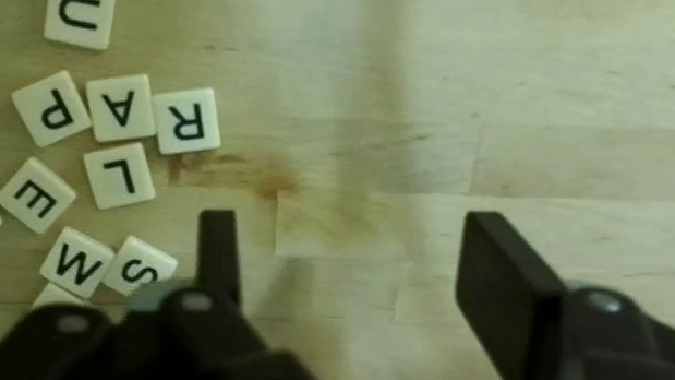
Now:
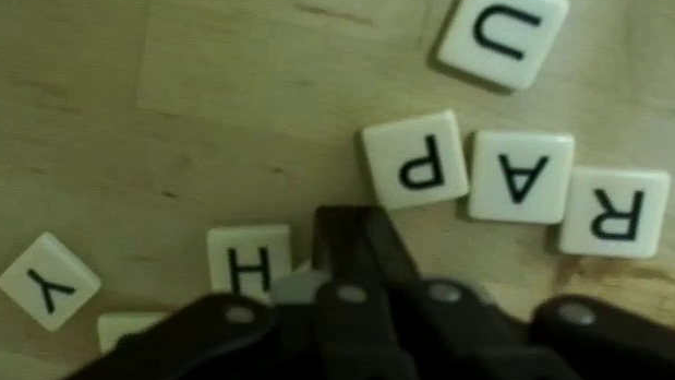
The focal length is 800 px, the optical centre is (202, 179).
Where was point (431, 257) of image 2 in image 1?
[82, 174]
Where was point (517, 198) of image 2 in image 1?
[122, 122]
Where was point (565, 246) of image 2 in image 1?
[163, 149]
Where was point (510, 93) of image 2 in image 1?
[100, 52]
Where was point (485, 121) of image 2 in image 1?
[91, 74]
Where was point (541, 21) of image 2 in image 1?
[100, 2]
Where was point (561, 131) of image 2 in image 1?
[139, 72]
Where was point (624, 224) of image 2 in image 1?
[194, 127]
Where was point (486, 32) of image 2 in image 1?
[68, 14]
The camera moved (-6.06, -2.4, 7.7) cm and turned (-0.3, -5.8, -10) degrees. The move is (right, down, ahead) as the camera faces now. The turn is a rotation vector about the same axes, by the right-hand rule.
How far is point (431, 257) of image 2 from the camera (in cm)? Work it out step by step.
Same point in image 1: (82, 174)
Lens distortion: small
Corrected for the turn = (82, 174) rotated by (0.3, 5.8, 10) degrees = (166, 156)
Parallax in x = 166 - 431 = -265 px
Pixels from centre = 166 - 202 = -36 px
Depth = (focal length × move right - pixels from centre × move ahead) / parallax = (800 × (-6.06) - (-36) × 7.7) / (-265) = (-4848 - (-277.2)) / (-265) = -4570.8 / (-265) = 17.2 cm
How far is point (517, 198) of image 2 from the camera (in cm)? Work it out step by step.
Same point in image 1: (122, 122)
Lens distortion: small
Corrected for the turn = (122, 122) rotated by (0.3, 5.8, 10) degrees = (214, 112)
Parallax in x = 214 - 517 = -303 px
Pixels from centre = 214 - 202 = 12 px
Depth = (focal length × move right - pixels from centre × move ahead) / parallax = (800 × (-6.06) - 12 × 7.7) / (-303) = (-4848 - 92.4) / (-303) = -4940.4 / (-303) = 16.3 cm
